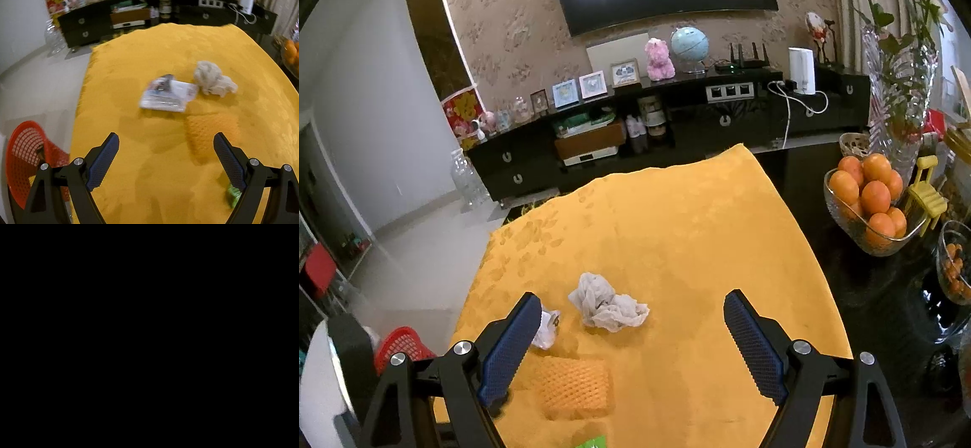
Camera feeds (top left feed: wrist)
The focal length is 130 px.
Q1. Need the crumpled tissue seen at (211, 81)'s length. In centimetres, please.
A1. 7.5 centimeters

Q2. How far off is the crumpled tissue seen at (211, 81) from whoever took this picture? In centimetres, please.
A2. 22.1 centimeters

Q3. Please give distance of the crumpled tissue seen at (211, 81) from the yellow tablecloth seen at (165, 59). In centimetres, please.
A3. 13.0 centimeters

